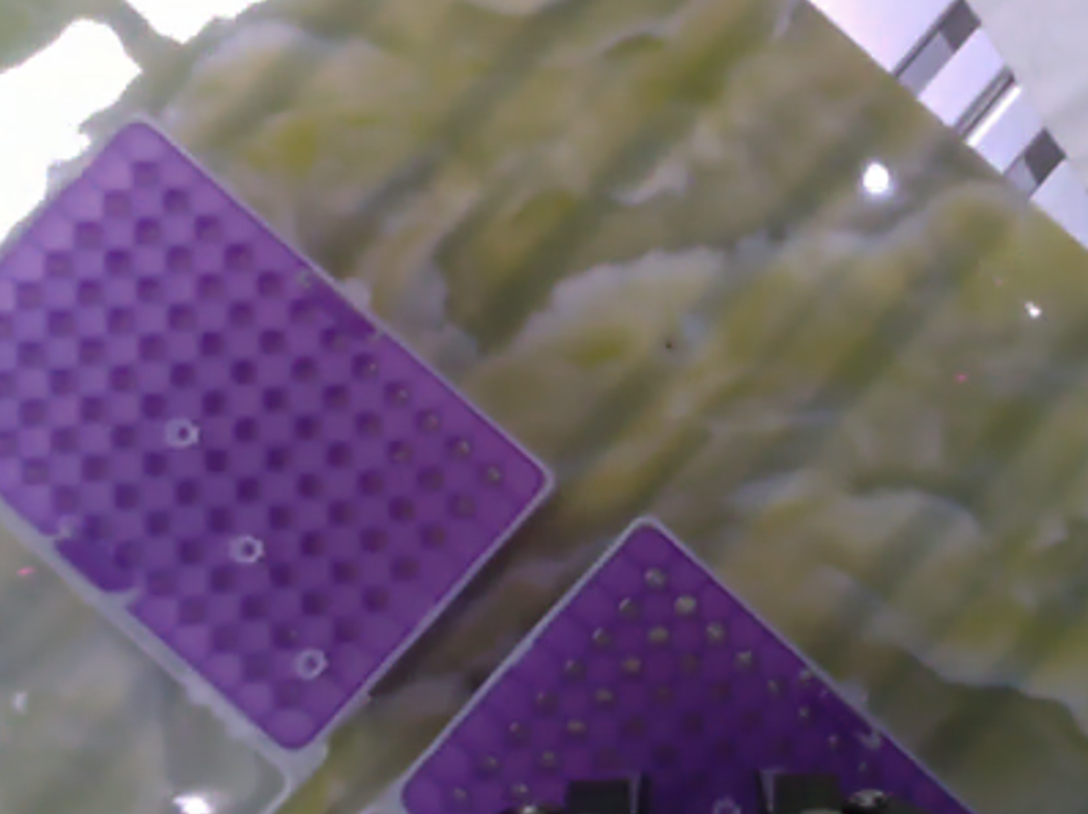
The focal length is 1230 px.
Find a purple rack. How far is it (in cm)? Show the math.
Location: (245, 464)
Opposite edges: (9, 247), (423, 627)
Span in the image = √((423 - 9)² + (627 - 247)²) = 562 px
Real span ≈ 12.0 cm
Distance from the camera = focal length · real span / span in the image = 1230 · 12.0 / 562 = 26.3 cm
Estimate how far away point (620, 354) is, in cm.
31.6
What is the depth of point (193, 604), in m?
0.262
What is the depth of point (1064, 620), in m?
0.317
